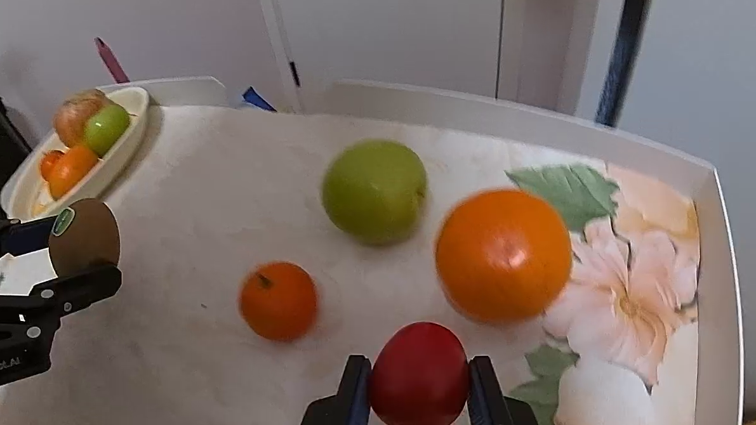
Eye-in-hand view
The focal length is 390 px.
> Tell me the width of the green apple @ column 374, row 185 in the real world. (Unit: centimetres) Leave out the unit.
5.1
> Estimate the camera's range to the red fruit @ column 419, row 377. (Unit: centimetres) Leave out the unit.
10.7
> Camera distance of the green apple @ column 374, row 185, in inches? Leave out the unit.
6.9
